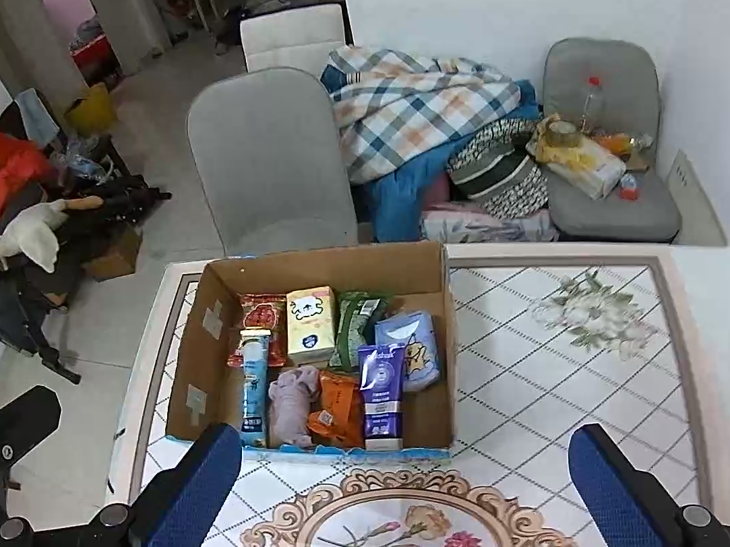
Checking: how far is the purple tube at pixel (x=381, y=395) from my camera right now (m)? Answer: Estimated at 0.486m.
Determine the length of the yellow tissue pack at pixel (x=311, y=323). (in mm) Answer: It's 104mm long.
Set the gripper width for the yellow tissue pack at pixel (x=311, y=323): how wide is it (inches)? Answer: I'd say 2.6in.
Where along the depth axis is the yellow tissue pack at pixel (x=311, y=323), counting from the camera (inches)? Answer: 21.3in.
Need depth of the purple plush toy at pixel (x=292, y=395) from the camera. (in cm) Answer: 49.7cm or so.
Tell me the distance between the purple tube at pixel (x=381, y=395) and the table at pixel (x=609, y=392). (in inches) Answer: About 11.8in apart.
